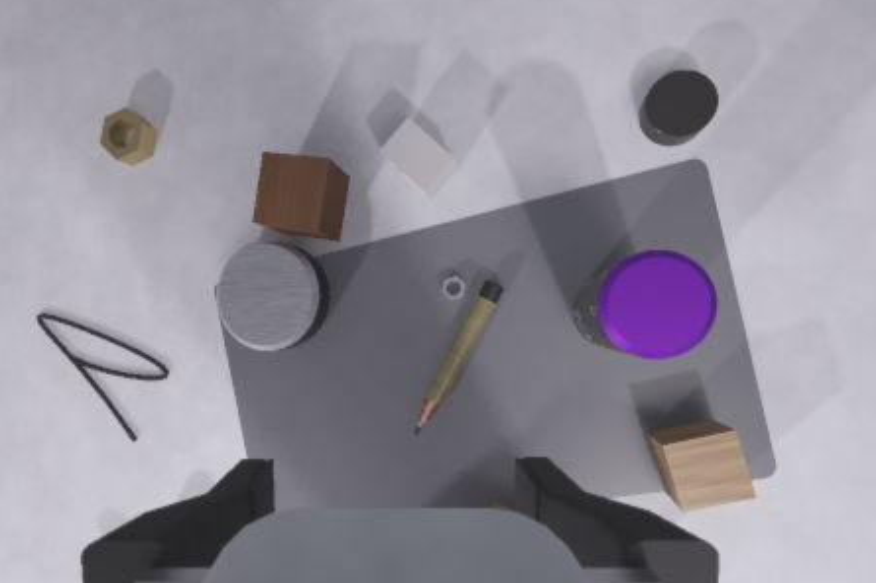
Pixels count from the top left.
To point right at the cube near column 302, row 195, I need to shift 6.4 cm left and 12.0 cm up.
To land the fingertips on the can near column 272, row 296, translate the gripper 9.0 cm left, 4.8 cm up and 25.7 cm forward.
To bring the tool in line with the can near column 648, row 306, nudge it right.
Along the gripper's pointing direction, the marker lies ahead of the fingertips by 24.4 cm.
Along the gripper's pointing direction, the can near column 648, row 306 lies ahead of the fingertips by 10.8 cm.
Counting only the direction the gripper points, the nut near column 459, row 294 is ahead of the jaw tips by 25.4 cm.
